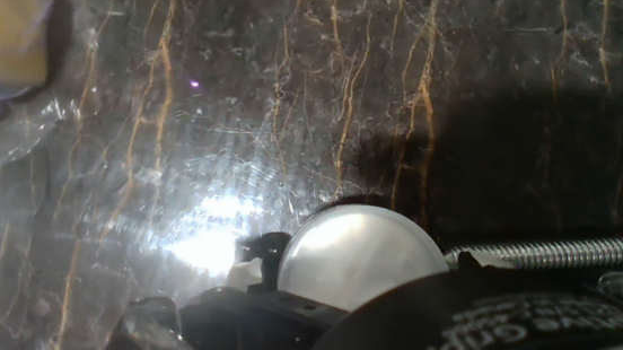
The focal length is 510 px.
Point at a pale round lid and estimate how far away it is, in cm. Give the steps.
Pixel: (360, 250)
Edges: (278, 285), (418, 227)
Apparent size = sqrt((418 - 278)**2 + (285 - 227)**2) = 152 px
Real size ~ 6.2 cm
Distance from the camera = focal length * real size / apparent size = 510 * 6.2 / 152 = 20.8 cm
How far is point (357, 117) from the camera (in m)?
0.281
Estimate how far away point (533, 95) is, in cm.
27.9
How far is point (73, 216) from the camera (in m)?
0.282
